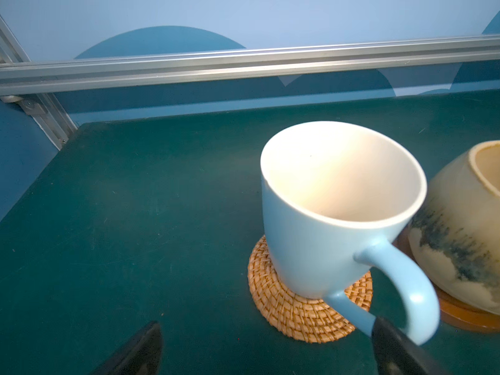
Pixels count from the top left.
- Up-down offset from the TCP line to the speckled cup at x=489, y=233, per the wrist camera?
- 26 millimetres up.
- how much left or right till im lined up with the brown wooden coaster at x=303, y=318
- 30 millimetres to the right.
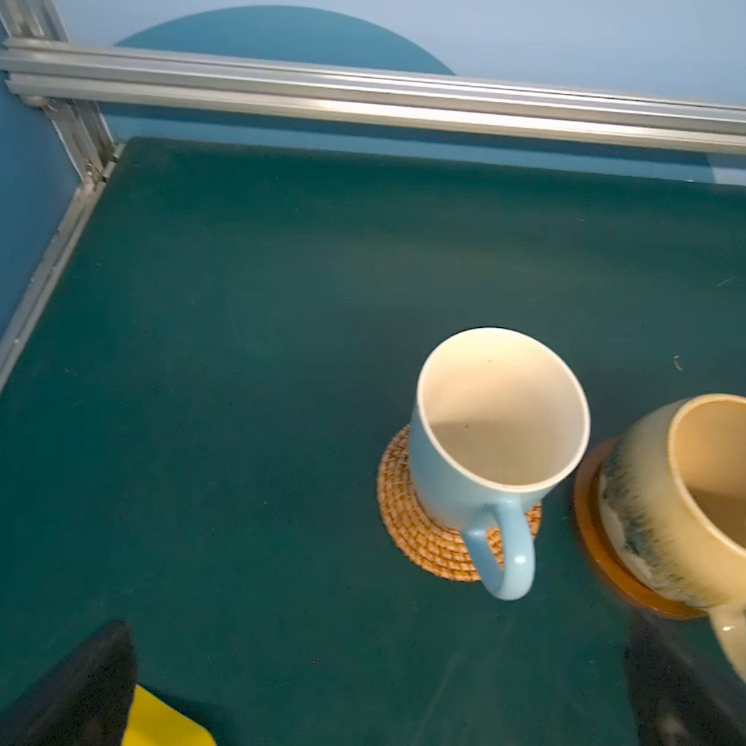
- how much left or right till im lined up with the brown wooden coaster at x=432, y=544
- 36 millimetres to the right.
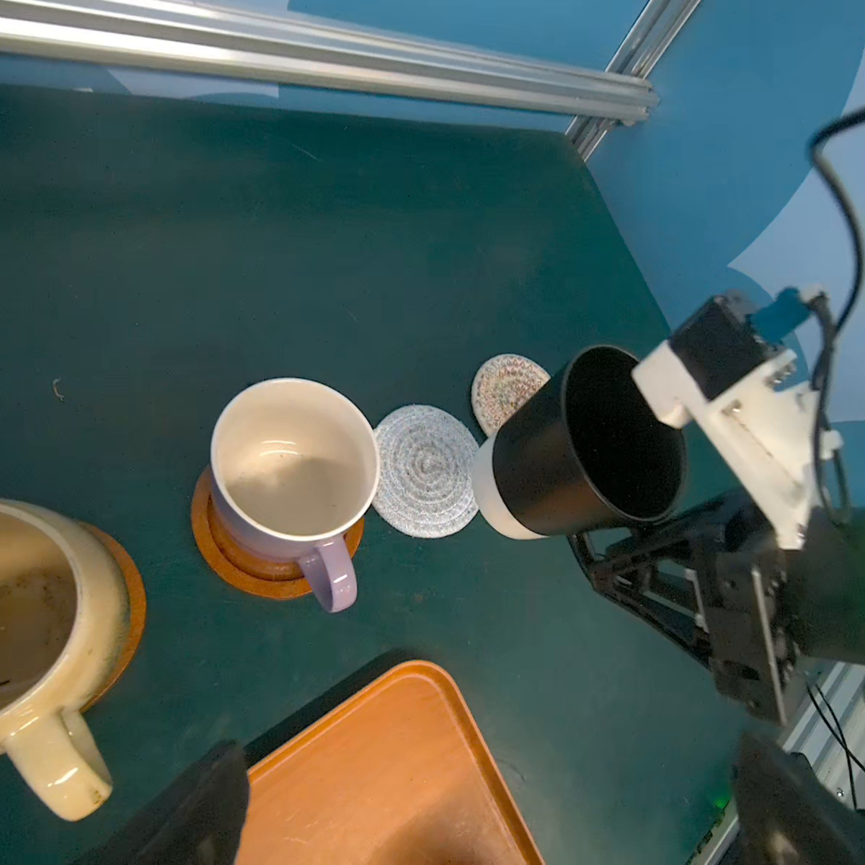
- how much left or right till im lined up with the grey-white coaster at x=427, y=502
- 44 millimetres to the left.
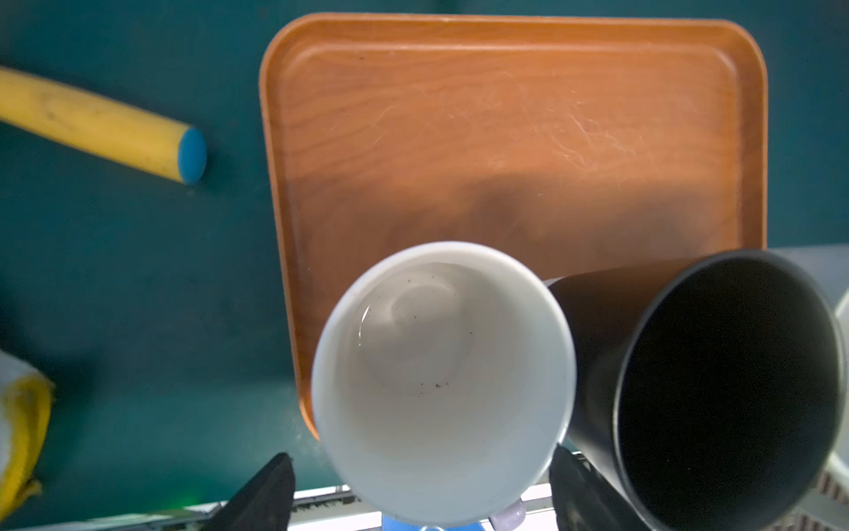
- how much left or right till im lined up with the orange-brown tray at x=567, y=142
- 92 millimetres to the right.
